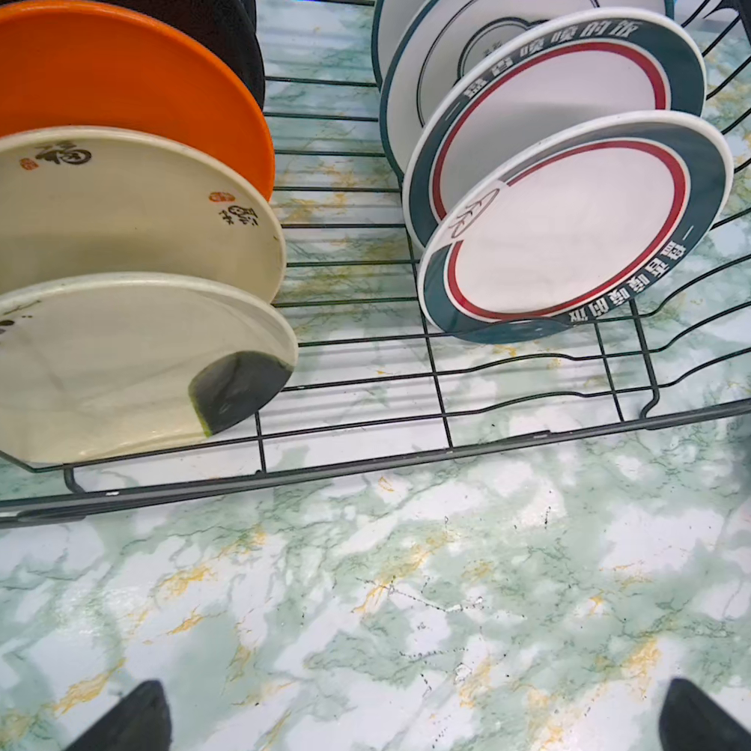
the dish rack seen at x=433, y=400 distance from fingertips	26.6 centimetres
end effector to the foremost plate seen at x=598, y=207 axial	24.4 centimetres
end effector to the orange plate seen at x=39, y=64 axial	17.8 centimetres
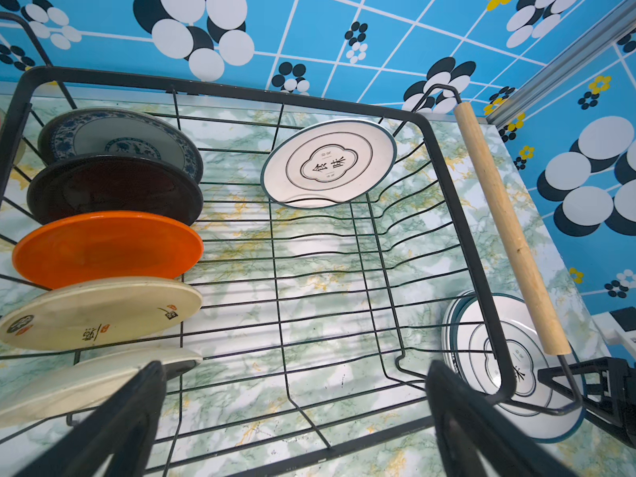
the blue-patterned plate seen at x=90, y=130 distance from fingertips	29.5 centimetres
end effector to the orange plate seen at x=95, y=245 axial	14.7 centimetres
end effector to the black plate seen at x=90, y=183 axial	17.8 centimetres
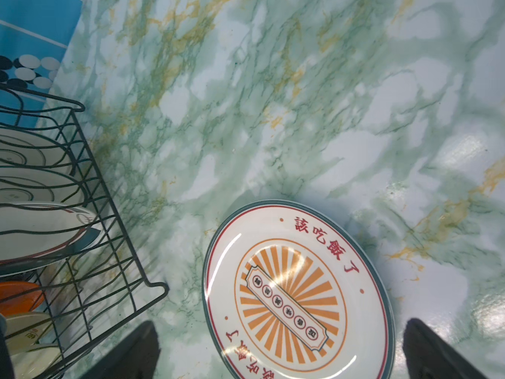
the large plate seen at x=6, y=140 distance from fingertips	41.6 centimetres
